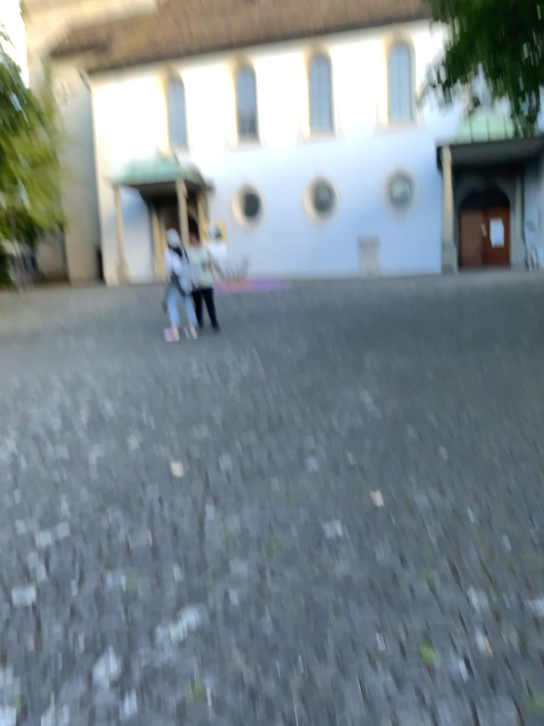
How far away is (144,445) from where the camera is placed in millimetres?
4445

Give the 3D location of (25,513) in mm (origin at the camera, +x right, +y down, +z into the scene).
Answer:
(-1370, 883, 3396)

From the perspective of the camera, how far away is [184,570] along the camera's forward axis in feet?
8.59

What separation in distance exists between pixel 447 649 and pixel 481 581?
454 millimetres

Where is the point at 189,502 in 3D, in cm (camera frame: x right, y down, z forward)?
(-45, 81, 337)

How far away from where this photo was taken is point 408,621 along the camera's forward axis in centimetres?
213

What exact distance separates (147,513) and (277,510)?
0.70m

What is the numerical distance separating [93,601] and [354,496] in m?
1.46

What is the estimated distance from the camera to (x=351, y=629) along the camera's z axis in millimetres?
2109

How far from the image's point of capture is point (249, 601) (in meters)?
2.34

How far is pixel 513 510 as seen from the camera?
2.93 m

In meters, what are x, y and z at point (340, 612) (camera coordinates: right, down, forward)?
(0.25, 0.94, 2.22)

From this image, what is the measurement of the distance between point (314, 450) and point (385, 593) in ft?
5.89

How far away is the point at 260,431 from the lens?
460 centimetres

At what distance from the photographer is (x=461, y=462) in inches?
144

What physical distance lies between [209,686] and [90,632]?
572 mm

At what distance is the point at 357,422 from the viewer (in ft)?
15.3
